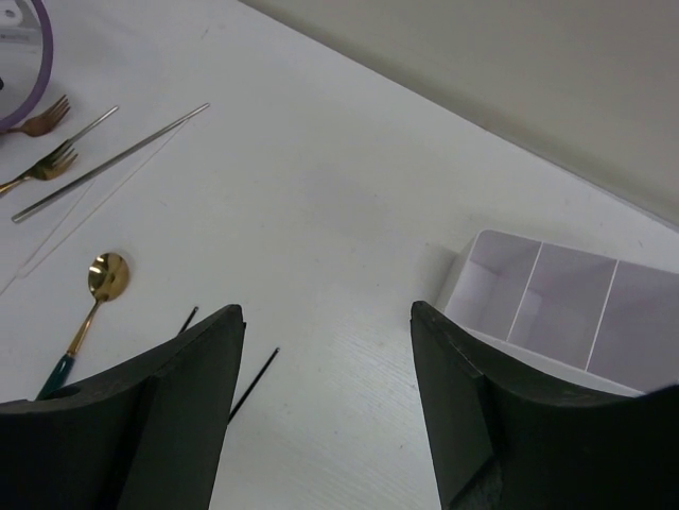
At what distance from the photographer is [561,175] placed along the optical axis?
0.469m

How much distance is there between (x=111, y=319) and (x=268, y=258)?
159mm

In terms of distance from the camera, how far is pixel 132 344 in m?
0.390

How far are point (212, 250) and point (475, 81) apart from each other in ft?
1.096

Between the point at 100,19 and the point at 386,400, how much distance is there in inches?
21.92

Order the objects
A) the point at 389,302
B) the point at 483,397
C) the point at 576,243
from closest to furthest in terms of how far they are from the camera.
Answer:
1. the point at 483,397
2. the point at 389,302
3. the point at 576,243

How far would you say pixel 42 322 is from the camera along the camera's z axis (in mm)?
393

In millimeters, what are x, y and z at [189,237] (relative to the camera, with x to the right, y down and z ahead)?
(-155, -21, 427)

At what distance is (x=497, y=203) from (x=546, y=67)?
0.454ft

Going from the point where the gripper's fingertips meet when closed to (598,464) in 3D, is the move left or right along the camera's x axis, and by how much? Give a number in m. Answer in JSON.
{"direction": "right", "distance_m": 0.034}

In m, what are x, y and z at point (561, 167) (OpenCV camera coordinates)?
(0.259, -0.107, 0.490)

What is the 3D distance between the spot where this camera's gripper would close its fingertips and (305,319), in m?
0.261

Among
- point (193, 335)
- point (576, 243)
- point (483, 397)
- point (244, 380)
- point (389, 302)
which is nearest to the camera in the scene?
point (483, 397)

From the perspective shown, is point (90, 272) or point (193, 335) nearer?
point (193, 335)

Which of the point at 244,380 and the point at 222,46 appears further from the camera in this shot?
the point at 222,46

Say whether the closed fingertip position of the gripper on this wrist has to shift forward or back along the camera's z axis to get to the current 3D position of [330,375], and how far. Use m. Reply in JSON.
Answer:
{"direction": "forward", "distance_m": 0.240}

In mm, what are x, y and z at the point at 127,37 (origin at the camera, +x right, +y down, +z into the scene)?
(-260, -267, 504)

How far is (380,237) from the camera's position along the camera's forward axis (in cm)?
43.6

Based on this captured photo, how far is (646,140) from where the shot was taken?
40.7cm

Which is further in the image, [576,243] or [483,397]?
[576,243]

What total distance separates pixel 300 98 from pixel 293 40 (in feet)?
0.284

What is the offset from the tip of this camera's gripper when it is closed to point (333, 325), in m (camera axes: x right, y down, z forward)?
(-0.002, 0.046, 0.256)

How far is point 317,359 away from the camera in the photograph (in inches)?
15.50

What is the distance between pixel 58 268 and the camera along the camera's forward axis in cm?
41.0

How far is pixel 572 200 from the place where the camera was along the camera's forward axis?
460 mm

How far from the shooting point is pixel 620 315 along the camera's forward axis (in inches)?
13.89

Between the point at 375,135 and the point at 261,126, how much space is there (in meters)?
0.129
